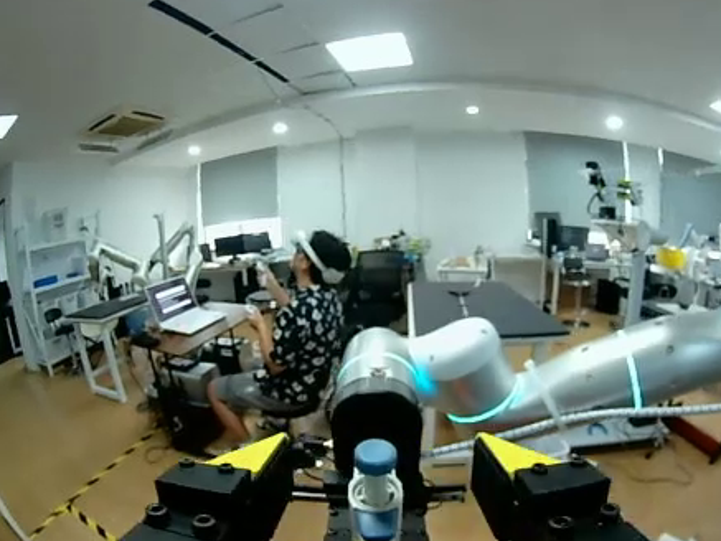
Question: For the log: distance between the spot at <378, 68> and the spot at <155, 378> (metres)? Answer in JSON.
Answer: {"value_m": 2.97}

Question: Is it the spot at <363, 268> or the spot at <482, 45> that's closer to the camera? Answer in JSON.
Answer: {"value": "spot at <482, 45>"}

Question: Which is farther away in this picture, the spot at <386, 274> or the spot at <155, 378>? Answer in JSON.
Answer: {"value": "spot at <386, 274>"}

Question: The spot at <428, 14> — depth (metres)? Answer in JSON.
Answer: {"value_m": 1.83}

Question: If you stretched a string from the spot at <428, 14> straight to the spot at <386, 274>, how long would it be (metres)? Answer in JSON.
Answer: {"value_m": 2.08}

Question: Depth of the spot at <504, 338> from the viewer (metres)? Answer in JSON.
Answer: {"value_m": 1.36}

